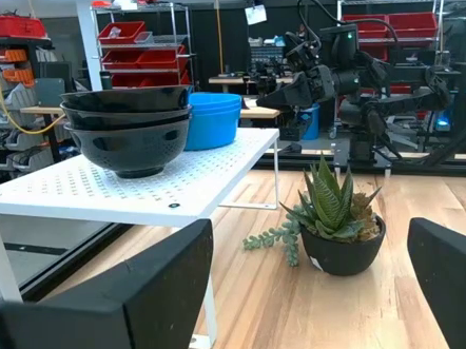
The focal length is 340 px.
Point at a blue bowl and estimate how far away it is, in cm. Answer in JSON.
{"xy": [213, 127], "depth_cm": 44.4}
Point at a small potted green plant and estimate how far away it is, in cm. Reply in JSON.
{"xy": [340, 227], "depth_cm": 37.9}
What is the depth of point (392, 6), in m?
4.09
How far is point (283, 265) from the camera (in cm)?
43.9
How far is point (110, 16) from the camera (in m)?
4.54
